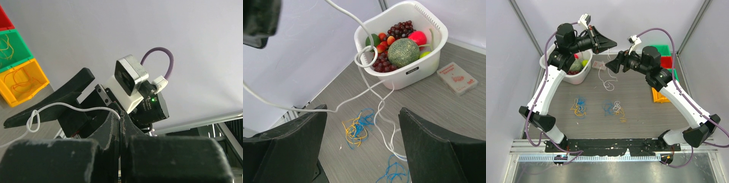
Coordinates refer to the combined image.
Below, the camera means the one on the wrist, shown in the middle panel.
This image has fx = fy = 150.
nearer to lens (the spot at x=430, y=114 / the spot at x=337, y=33): spot at x=430, y=114
nearer to lens (the spot at x=402, y=35 / the spot at x=341, y=159): spot at x=341, y=159
nearer to lens (the spot at x=431, y=13 / the spot at x=418, y=131): spot at x=418, y=131
the spot at x=394, y=16–the spot at x=341, y=159 distance (cm): 63.2
camera depth of the spot at x=394, y=16 (cm): 66.0
3D distance between the spot at x=431, y=13 and the spot at x=418, y=131 (cm): 54.6
